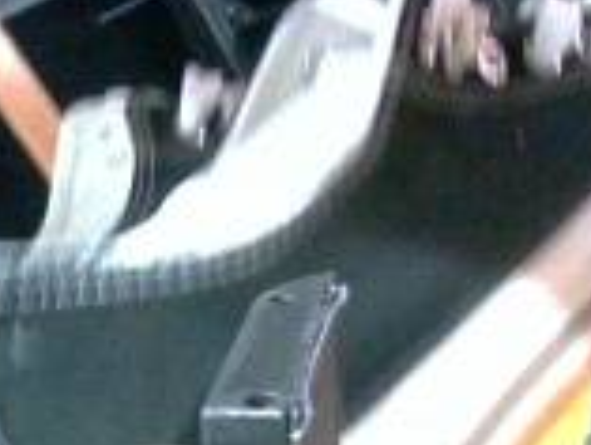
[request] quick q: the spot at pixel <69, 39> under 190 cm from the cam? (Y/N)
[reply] Y
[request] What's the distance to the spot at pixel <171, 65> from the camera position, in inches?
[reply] 43.3 in
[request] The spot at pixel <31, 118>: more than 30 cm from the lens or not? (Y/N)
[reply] Y
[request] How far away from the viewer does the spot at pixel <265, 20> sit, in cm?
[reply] 109.5 cm
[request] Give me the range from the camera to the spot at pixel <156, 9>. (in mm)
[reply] 1090 mm
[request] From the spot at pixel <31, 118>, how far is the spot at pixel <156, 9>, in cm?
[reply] 77.1 cm
